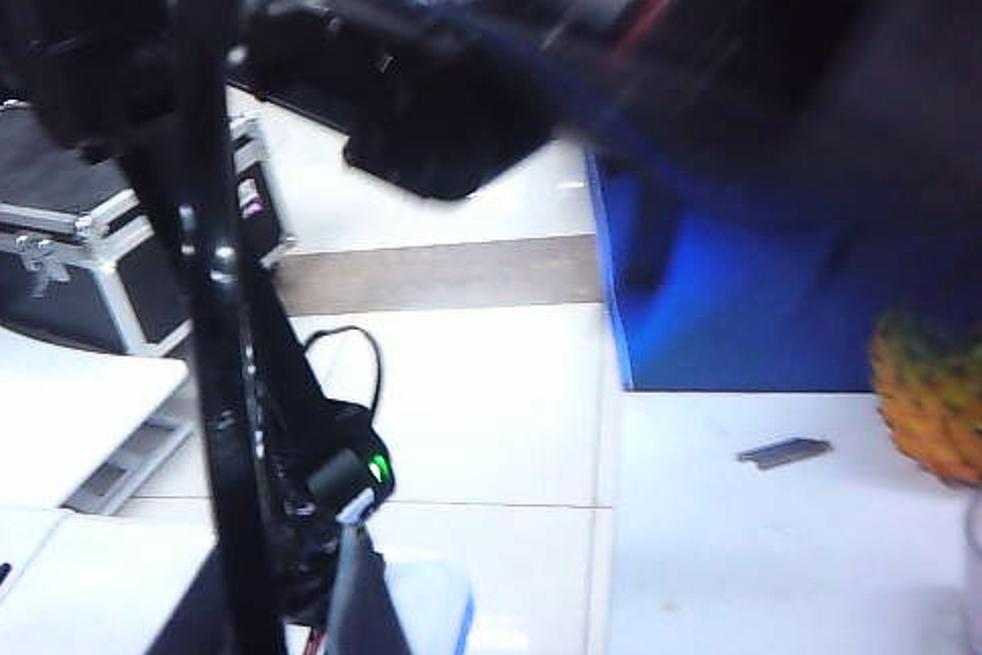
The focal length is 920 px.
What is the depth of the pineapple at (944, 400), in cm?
58.5
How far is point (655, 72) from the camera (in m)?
0.147
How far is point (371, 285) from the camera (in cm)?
247.8
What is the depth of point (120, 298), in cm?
243.1
